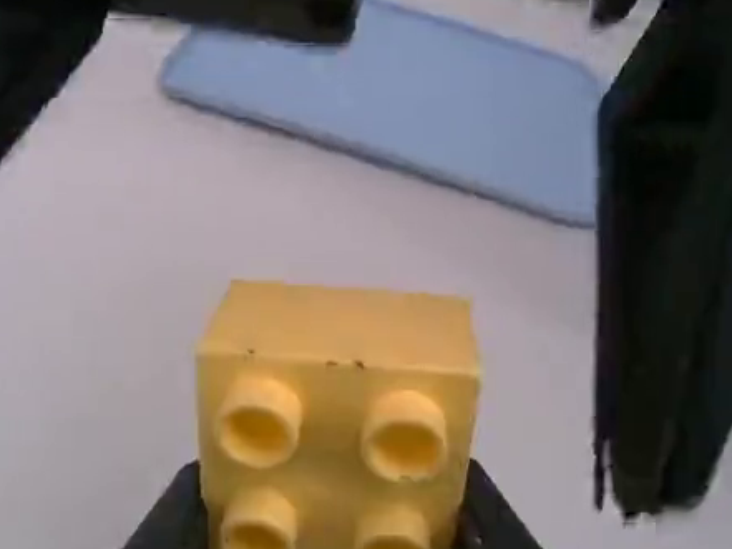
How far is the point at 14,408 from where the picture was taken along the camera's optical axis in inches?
12.22

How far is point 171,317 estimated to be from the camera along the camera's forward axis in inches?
14.55

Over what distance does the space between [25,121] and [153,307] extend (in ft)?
0.914

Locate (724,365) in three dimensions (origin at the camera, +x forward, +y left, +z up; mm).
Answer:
(67, -36, -9)

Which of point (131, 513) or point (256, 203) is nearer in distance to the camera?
point (131, 513)

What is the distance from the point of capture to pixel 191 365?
13.83 inches

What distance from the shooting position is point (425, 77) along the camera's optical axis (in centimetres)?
59.1

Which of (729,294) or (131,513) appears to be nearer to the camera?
(729,294)

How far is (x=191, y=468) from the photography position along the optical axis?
87 mm

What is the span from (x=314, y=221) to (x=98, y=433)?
0.205m

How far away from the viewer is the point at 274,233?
0.435 metres

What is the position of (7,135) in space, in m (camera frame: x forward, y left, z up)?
(0.100, 0.058, 0.023)

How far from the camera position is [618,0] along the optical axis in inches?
4.54

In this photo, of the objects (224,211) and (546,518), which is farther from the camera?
(224,211)

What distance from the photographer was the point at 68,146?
0.446 m

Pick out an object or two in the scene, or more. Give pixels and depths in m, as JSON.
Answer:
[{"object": "block", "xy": [339, 432], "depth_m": 0.078}]

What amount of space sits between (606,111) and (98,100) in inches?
18.33

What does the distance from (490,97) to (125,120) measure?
318mm
